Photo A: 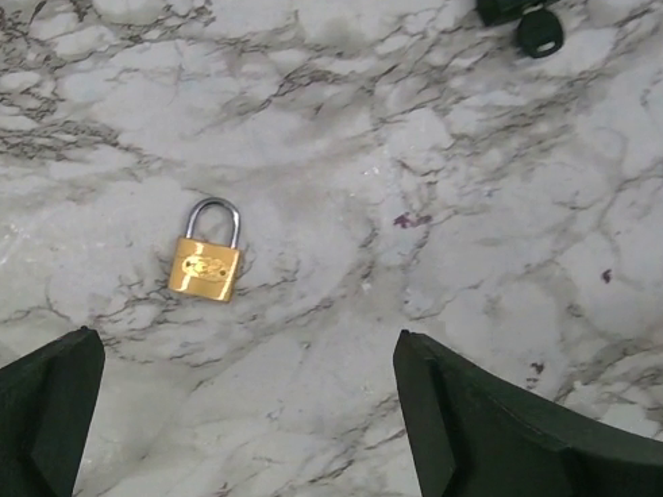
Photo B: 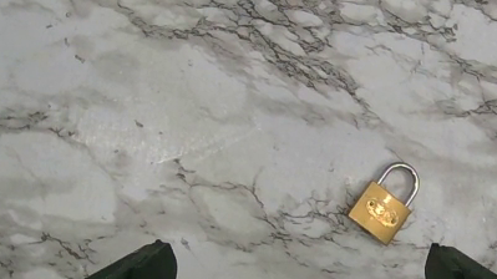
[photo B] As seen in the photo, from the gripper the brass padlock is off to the right.
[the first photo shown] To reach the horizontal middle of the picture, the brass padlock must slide right.
